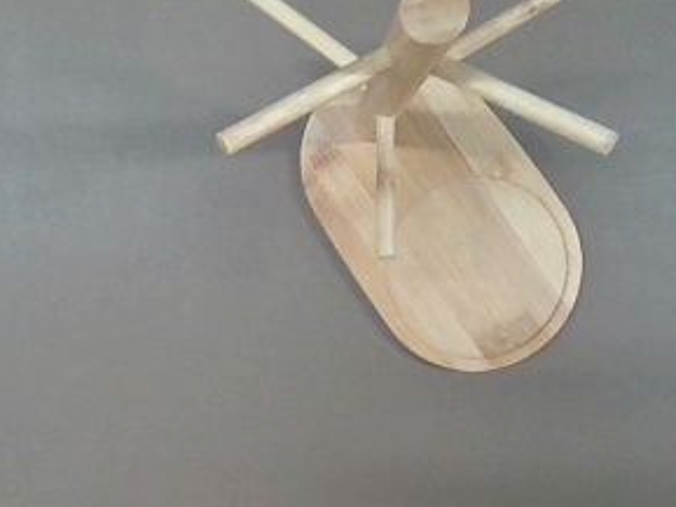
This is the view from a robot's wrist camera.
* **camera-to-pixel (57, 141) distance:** 61 centimeters
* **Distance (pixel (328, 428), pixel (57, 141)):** 27 centimeters
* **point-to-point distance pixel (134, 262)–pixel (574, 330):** 30 centimeters
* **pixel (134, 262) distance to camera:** 61 centimeters
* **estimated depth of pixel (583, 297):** 62 centimeters
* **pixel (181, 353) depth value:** 61 centimeters
